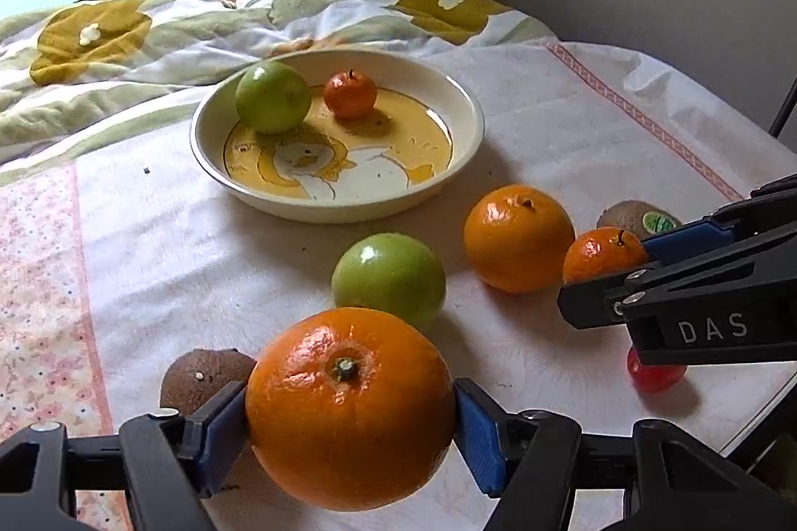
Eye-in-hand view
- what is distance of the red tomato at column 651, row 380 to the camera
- 24.0 cm.
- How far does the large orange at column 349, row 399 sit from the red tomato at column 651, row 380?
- 19.2 cm.
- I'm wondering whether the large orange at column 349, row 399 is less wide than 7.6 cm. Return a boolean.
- True
